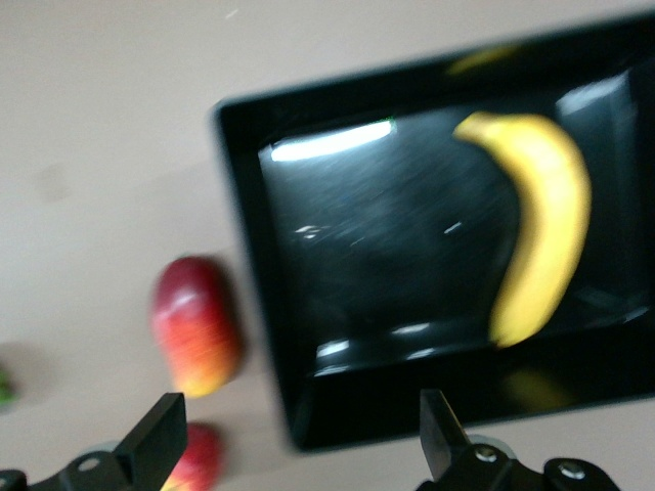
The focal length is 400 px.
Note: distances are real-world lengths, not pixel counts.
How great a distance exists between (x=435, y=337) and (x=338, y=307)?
9.3 cm

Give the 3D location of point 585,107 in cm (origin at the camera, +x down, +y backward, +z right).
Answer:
(-11.7, -32.4, 21.1)

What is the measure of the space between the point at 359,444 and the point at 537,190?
231 mm

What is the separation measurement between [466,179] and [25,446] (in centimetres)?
49.2

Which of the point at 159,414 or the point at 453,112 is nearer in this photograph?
the point at 159,414

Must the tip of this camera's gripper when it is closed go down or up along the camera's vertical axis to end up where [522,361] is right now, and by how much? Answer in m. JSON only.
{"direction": "down", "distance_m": 0.030}

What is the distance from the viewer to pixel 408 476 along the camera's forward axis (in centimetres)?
38.6

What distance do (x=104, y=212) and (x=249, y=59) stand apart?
0.602 ft

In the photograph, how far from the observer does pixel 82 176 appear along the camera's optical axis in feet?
1.134

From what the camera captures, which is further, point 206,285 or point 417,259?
point 417,259

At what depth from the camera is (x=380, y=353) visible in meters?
0.364

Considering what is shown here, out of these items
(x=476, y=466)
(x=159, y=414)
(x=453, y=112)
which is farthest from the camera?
(x=453, y=112)

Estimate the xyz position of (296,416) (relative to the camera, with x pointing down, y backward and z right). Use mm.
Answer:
(125, -297, -26)

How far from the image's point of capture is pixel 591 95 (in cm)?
32.2

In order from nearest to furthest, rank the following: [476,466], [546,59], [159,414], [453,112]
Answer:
[476,466]
[159,414]
[546,59]
[453,112]

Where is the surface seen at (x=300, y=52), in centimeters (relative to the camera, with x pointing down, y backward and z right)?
(-16.3, -32.6, -2.5)

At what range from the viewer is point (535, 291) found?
0.312 m

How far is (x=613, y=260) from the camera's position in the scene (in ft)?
1.124

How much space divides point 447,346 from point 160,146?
0.310m

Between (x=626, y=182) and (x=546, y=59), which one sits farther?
(x=626, y=182)

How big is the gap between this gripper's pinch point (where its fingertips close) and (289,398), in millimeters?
133

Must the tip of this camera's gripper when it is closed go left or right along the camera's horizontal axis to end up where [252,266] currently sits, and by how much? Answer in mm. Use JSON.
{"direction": "left", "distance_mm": 41}

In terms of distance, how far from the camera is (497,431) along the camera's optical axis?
1.232 feet

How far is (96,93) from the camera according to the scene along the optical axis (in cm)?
33.5

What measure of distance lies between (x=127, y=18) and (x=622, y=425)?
569mm

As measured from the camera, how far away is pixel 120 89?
1.096 feet

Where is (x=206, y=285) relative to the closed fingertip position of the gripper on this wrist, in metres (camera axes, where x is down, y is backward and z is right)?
(-0.034, -0.151, -0.089)
